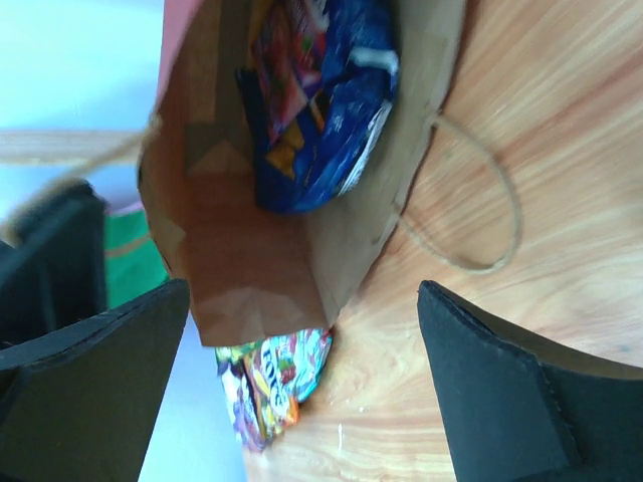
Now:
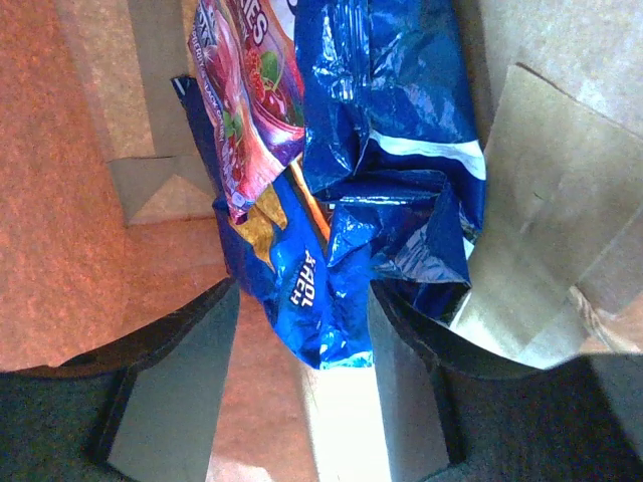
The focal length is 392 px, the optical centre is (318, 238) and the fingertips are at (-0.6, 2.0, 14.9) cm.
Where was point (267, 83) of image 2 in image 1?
[304, 51]
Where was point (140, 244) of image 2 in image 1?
[194, 186]
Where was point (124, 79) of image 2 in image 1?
[206, 68]
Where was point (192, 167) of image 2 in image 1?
[236, 134]
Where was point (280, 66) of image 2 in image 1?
[312, 40]
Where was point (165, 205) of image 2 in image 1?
[213, 162]
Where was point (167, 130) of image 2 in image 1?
[225, 105]
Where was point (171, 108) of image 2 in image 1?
[230, 90]
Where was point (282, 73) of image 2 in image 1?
[313, 44]
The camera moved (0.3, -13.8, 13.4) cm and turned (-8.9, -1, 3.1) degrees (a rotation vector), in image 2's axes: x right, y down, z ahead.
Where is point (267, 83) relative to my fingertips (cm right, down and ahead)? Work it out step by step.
Match in image 1: (304, 51)
Lens distortion: small
Without the rotation = (304, 51) rotated by (8.9, 1, -3.1) degrees = (297, -29)
Shift in y = -29 − 83 = -112 px
Pixels from centre = -29 − 238 = -267 px
Depth = (focal length × move down − pixels from centre × move ahead) / shift = (392 × (-13.8) − (-267) × 13.4) / (-112) = (-5409.6 − (-3577.8)) / (-112) = -1831.8 / (-112) = 16.4 cm
Right of the camera = (x − centre x) × depth / focal length = (267 − 318) × 16.4 / 392 = -2.1 cm
Down from the camera = (y − centre y) × depth / focal length = (83 − 238) × 16.4 / 392 = -6.5 cm
From the fingertips = (right, down, depth) − fingertips = (-2.1, -6.5, 16.4) − (-0.6, 2.0, 14.9) = (-1.5, -8.5, 1.5) cm
Would closing now pinch that exact spot? no
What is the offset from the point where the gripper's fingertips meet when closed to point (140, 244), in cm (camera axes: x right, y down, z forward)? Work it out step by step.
Match in image 1: (194, 186)
Lens distortion: small
Without the rotation = (194, 186) rotated by (8.9, 1, -3.1) degrees = (193, 130)
Shift in y = 130 − 244 = -114 px
Pixels from centre = 130 − 238 = -108 px
Depth = (focal length × move down − pixels from centre × move ahead) / shift = (392 × (-13.8) − (-108) × 13.4) / (-114) = (-5409.6 − (-1447.2)) / (-114) = -3962.4 / (-114) = 34.8 cm
Right of the camera = (x − centre x) × depth / focal length = (140 − 318) × 34.8 / 392 = -15.8 cm
Down from the camera = (y − centre y) × depth / focal length = (244 − 238) × 34.8 / 392 = 0.5 cm
From the fingertips = (right, down, depth) − fingertips = (-15.8, 0.5, 34.8) − (-0.6, 2.0, 14.9) = (-15.2, -1.5, 19.9) cm
Would closing now pinch that exact spot? no
